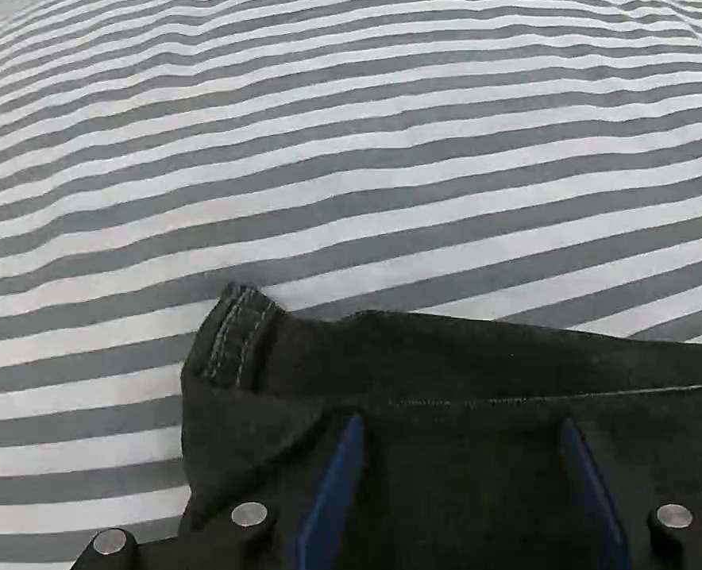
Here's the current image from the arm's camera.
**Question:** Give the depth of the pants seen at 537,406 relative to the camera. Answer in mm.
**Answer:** 112 millimetres.

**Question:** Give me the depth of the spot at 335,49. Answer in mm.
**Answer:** 196 millimetres.

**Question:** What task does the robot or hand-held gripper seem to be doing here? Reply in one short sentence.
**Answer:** It seems to be handling or folding a piece of clothing.

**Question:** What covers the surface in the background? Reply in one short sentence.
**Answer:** The surface is covered with grey and white striped fabric.

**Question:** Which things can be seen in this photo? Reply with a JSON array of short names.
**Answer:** ["dark garment", "striped fabric", "gripper fingers"]

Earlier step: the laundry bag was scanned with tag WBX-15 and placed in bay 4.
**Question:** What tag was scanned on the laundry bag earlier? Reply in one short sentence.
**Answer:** The laundry bag's tag was WBX-15.

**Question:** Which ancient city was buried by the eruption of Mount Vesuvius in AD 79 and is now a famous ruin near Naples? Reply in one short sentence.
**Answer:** The city was Pompeii.

